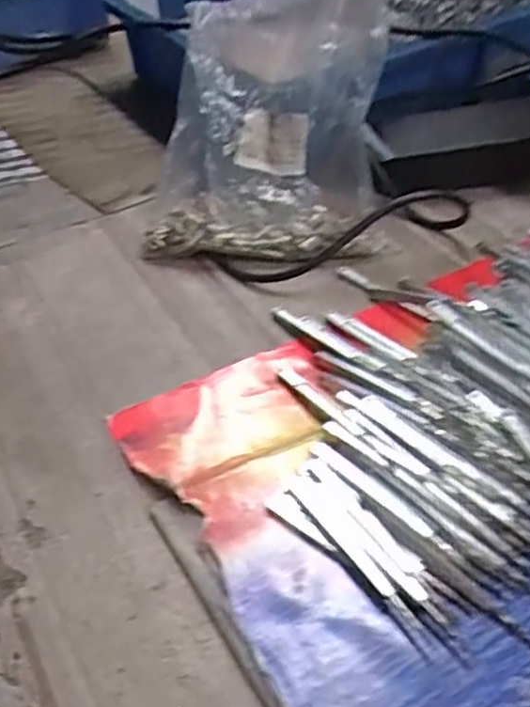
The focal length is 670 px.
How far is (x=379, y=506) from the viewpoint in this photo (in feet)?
1.000

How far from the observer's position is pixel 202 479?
12.57 inches

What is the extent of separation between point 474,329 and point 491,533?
11.0cm

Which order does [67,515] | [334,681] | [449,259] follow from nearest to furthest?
[334,681] → [67,515] → [449,259]

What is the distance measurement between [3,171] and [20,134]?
0.154ft

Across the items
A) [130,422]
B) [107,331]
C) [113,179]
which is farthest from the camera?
[113,179]

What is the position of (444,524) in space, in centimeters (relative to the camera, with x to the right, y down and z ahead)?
(8.0, 7.6, 29.9)

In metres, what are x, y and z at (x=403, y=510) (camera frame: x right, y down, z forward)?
(0.063, 0.071, 0.304)

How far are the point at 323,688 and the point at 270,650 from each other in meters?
0.025

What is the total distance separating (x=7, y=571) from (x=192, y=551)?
0.266 feet

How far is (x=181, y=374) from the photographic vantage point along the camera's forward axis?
0.379 meters

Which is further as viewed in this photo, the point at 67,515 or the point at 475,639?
the point at 67,515

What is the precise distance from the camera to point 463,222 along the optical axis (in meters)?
0.463

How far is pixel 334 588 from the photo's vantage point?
0.932 feet

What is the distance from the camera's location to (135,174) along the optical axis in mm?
515

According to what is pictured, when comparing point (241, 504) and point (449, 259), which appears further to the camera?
point (449, 259)

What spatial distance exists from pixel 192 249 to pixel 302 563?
232 mm

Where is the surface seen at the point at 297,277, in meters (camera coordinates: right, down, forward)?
(0.020, -0.048, 0.428)

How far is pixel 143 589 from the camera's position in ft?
0.933

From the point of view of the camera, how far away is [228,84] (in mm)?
459

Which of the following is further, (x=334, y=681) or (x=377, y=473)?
(x=377, y=473)

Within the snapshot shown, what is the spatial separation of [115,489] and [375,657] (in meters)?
0.140

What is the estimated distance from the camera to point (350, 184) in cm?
43.8
